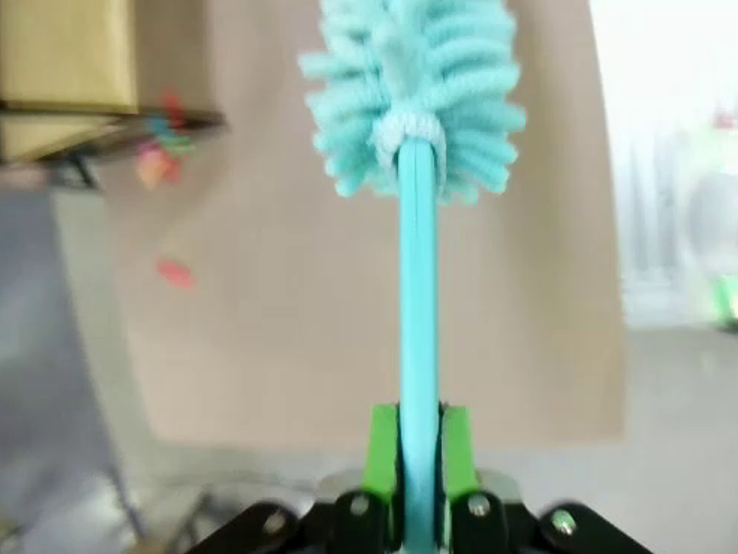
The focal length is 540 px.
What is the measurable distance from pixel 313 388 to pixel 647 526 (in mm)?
1319

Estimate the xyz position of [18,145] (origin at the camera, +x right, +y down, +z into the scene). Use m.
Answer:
(-0.361, -0.133, 0.466)

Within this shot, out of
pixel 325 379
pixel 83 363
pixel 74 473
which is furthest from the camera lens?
pixel 74 473

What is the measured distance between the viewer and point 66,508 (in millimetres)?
2178

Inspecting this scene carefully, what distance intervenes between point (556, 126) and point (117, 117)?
398 mm

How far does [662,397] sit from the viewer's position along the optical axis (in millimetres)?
1290

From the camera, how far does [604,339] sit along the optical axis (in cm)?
50.7

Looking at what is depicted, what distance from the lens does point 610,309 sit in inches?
19.69

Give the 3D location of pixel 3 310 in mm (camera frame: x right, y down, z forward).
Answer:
(-1612, 140, 2011)

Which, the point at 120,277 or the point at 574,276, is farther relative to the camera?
the point at 120,277

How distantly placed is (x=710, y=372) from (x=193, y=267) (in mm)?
1303

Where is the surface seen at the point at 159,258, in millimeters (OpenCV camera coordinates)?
(-257, -23, 634)

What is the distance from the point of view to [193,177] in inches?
23.45

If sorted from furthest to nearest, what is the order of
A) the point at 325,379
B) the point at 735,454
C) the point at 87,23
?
the point at 735,454 → the point at 325,379 → the point at 87,23

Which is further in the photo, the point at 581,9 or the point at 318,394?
the point at 318,394

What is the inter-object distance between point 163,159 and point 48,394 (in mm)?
1937

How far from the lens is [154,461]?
6.215 feet

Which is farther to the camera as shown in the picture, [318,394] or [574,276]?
[318,394]

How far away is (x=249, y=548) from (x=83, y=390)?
7.208ft

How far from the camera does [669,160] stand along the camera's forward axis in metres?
0.57

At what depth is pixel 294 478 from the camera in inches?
67.00

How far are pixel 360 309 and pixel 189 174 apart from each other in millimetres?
251

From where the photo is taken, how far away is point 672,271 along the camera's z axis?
59.7 centimetres
